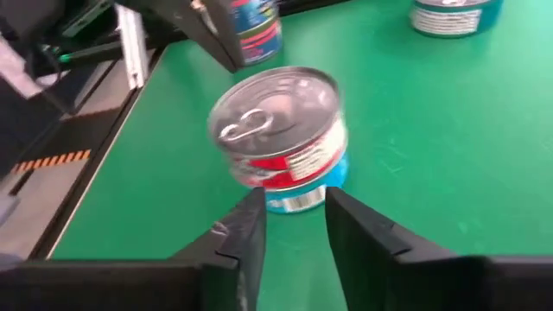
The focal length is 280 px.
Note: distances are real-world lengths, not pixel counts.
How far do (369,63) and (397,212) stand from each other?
170 mm

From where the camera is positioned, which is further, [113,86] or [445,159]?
[113,86]

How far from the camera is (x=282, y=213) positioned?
195 mm

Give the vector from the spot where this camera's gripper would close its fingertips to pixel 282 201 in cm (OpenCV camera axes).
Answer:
(-0.5, 1.2, 6.8)

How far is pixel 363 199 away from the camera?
0.622ft

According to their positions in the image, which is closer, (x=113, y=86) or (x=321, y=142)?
(x=321, y=142)

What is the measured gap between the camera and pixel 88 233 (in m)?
0.231

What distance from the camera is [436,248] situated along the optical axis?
6.2cm

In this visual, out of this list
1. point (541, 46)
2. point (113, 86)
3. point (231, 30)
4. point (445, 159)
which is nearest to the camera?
point (231, 30)

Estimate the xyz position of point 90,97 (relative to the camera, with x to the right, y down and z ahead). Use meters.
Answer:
(-1.533, -0.469, 2.318)

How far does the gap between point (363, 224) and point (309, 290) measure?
0.347 feet

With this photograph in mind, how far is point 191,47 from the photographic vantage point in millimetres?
422

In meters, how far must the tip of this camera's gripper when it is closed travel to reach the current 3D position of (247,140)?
0.057

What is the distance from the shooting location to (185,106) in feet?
1.047

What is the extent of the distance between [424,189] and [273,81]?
121mm

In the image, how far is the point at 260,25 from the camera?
30.8 cm

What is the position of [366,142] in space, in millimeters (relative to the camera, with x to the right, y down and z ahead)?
(72, -8, 220)

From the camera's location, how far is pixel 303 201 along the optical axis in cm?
17.9

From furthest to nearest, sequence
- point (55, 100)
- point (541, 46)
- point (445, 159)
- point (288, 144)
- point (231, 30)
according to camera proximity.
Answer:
1. point (55, 100)
2. point (541, 46)
3. point (445, 159)
4. point (231, 30)
5. point (288, 144)

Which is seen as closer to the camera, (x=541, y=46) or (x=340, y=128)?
(x=340, y=128)

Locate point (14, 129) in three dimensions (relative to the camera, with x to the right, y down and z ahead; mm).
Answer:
(-1758, -165, 1879)

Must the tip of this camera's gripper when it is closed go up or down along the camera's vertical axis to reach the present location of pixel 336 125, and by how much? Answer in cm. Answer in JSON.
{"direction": "up", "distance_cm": 3.4}

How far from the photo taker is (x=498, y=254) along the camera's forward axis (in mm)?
149

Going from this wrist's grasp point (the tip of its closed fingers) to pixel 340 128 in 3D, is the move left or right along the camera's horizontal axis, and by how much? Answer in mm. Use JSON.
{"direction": "right", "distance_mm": 28}

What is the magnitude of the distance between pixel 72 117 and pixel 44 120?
0.174 metres

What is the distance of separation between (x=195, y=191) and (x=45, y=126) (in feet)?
8.052

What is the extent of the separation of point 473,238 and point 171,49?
443 millimetres
